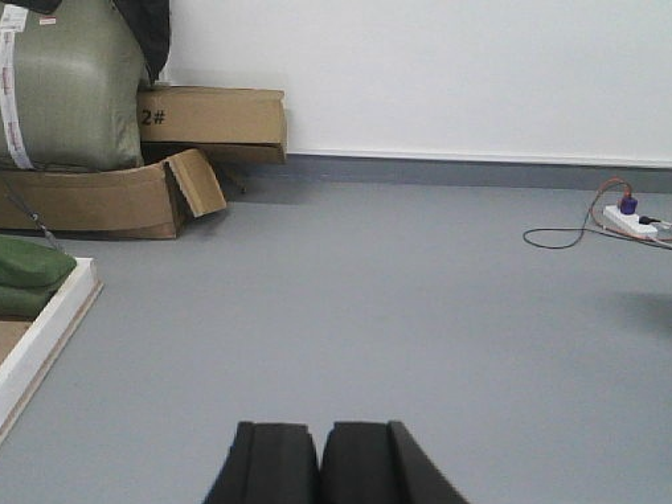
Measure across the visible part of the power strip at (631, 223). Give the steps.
Real span ≈ 19.6 cm
Edge pixels: (603, 211), (655, 234)
Apparent span = √((655 - 603)² + (234 - 211)²) = 57 px
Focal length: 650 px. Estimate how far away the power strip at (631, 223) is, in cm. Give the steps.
Distance from the camera = focal length × real span / apparent span = 650 × 19.6 / 57 = 223.5 cm
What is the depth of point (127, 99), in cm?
205.4
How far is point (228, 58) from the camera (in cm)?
240.8
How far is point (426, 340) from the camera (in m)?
1.705
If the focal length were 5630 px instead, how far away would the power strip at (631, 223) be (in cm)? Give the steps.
Distance from the camera = focal length × real span / apparent span = 5630 × 19.6 / 57 = 1935.9 cm
